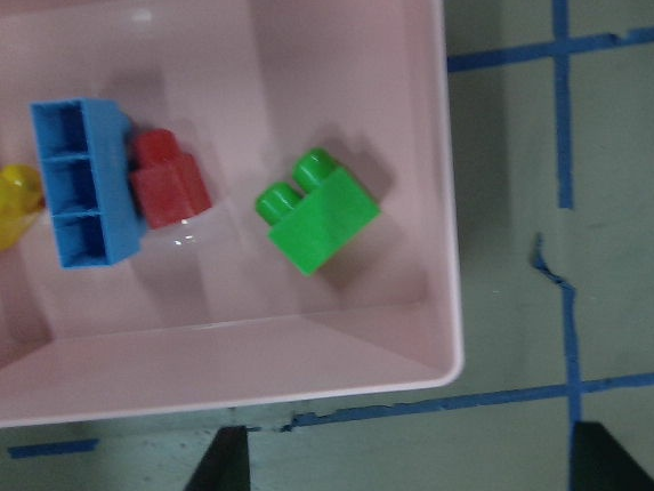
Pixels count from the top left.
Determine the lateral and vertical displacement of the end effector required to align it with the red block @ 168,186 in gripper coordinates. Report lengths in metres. To center the red block @ 168,186 on the tool axis, the gripper moves 0.133 m left and 0.074 m up.
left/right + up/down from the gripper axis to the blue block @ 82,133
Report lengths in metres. Move the gripper 0.182 m left and 0.106 m up.
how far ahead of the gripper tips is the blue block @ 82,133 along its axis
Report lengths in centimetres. That'd be 16.7 cm.
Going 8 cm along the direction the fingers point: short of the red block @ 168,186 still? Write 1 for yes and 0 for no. 1
